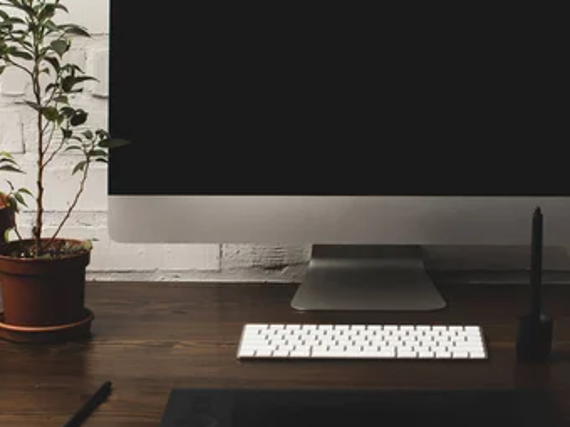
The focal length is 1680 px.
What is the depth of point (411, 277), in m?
2.12
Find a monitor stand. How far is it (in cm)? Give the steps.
Location: (367, 280)
Opposite edges: (304, 278), (435, 285)
Apparent span = sqrt((435 - 304)^2 + (285 - 278)^2) = 131 px
Physical span ≈ 16.4 cm
Distance = focal length * physical span / apparent span = 1680 * 16.4 / 131 = 210.3 cm
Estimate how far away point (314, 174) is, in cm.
202.7
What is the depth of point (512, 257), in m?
2.27
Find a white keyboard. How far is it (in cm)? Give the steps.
Location: (357, 340)
Opposite edges: (240, 340), (481, 344)
Apparent span = sqrt((481 - 240)^2 + (344 - 340)^2) = 241 px
Physical span ≈ 27.5 cm
Distance = focal length * physical span / apparent span = 1680 * 27.5 / 241 = 191.7 cm
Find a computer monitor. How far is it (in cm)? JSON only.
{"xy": [369, 74], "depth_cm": 202.9}
